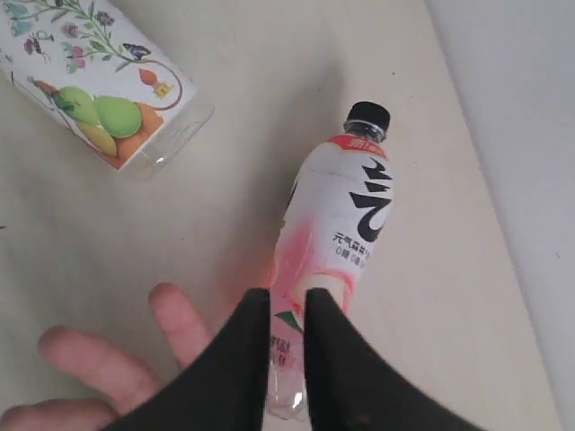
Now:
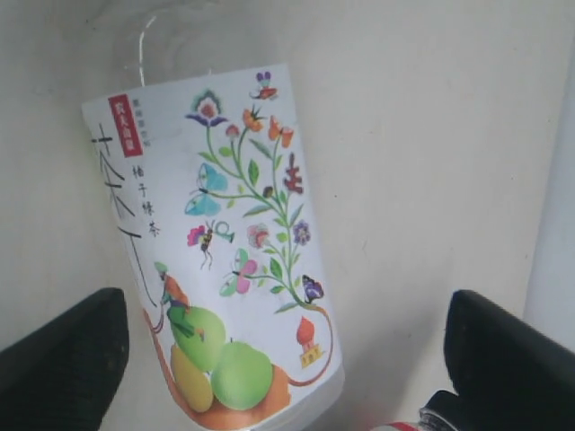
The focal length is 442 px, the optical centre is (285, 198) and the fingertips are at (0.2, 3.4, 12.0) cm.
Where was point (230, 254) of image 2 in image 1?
[58, 48]
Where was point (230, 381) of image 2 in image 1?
[112, 122]
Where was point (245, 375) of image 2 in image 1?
[119, 114]
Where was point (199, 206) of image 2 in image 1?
[18, 28]
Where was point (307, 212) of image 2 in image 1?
[101, 5]
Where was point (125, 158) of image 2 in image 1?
out of view
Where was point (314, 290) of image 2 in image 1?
[139, 50]
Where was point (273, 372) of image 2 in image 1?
[138, 106]
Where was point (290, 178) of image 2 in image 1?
out of view
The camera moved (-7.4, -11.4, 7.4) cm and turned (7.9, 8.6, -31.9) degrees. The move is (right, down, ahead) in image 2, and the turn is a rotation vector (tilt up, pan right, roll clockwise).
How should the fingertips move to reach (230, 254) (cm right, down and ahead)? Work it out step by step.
Same point in image 1: (58, 48)
Lens distortion: small
Without the rotation = (58, 48) rotated by (-7.9, -8.6, 31.9) degrees = (90, -13)
Disparity in y = -13 − 254 = -267 px
Pixels from centre = -13 − 198 = -211 px
Depth = (focal length × move down − pixels from centre × move ahead) / disparity = (442 × (-11.4) − (-211) × 7.4) / (-267) = (-5038.8 − (-1561.4)) / (-267) = -3477.4 / (-267) = 13.0 cm
Right of the camera = (x − centre x) × depth / focal length = (230 − 285) × 13.0 / 442 = -1.6 cm
Down from the camera = (y − centre y) × depth / focal length = (254 − 198) × 13.0 / 442 = 1.6 cm
From the fingertips = (right, down, depth) − fingertips = (-1.6, 1.6, 13.0) − (0.2, 3.4, 12.0) = (-1.8, -1.8, 1.0) cm
Would closing now pinch that exact spot? no
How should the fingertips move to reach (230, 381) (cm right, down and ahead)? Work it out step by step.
Same point in image 1: (112, 122)
Lens distortion: small
Without the rotation = (112, 122) rotated by (-7.9, -8.6, 31.9) degrees = (94, 77)
Disparity in y = 77 − 381 = -304 px
Pixels from centre = 77 − 198 = -121 px
Depth = (focal length × move down − pixels from centre × move ahead) / disparity = (442 × (-11.4) − (-121) × 7.4) / (-304) = (-5038.8 − (-895.4)) / (-304) = -4143.4 / (-304) = 13.6 cm
Right of the camera = (x − centre x) × depth / focal length = (230 − 285) × 13.6 / 442 = -1.7 cm
Down from the camera = (y − centre y) × depth / focal length = (381 − 198) × 13.6 / 442 = 5.6 cm
From the fingertips = (right, down, depth) − fingertips = (-1.7, 5.6, 13.6) − (0.2, 3.4, 12.0) = (-1.9, 2.2, 1.6) cm
Would closing now pinch that exact spot? no
